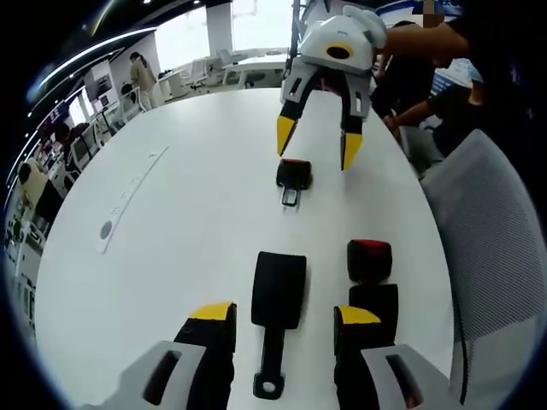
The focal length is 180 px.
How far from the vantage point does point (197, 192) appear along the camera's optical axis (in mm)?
269

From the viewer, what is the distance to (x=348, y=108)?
0.571ft

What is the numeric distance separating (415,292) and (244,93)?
29.79 inches

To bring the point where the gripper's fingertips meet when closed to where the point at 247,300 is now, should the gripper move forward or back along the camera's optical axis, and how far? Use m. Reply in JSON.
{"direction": "forward", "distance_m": 0.067}

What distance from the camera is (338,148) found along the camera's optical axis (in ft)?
1.09

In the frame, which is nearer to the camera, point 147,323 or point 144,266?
point 147,323

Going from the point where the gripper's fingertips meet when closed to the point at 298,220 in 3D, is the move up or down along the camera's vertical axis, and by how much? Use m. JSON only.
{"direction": "up", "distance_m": 0.056}

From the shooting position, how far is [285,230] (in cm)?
23.1

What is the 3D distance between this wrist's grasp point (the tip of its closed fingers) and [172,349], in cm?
8.2

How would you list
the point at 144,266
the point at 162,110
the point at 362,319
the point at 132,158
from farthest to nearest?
the point at 162,110 > the point at 132,158 > the point at 144,266 > the point at 362,319

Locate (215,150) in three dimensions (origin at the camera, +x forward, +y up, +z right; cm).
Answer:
(33.1, 13.8, -13.3)

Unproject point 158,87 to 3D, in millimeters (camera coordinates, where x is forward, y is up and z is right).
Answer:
(1993, 2321, -2169)

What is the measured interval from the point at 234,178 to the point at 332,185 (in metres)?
0.16

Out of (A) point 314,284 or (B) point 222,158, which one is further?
(B) point 222,158

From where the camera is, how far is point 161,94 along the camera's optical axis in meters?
2.21

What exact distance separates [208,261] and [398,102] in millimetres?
1524

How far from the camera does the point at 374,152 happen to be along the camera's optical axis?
1.088 feet

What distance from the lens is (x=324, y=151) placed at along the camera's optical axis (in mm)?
324

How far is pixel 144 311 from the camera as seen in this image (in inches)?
6.43

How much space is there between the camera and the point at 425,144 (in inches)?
27.15

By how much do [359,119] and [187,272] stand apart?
0.917ft

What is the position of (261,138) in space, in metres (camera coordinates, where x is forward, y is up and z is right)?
(0.351, 0.167, -0.041)

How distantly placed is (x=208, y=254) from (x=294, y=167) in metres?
0.17

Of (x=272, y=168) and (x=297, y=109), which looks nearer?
(x=297, y=109)

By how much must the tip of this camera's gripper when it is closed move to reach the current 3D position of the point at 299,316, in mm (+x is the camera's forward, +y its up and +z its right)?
(42, -36, 14)

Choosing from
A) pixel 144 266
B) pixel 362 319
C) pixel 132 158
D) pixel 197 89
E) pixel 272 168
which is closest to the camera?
pixel 362 319

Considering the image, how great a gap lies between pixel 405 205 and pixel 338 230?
14.1 cm
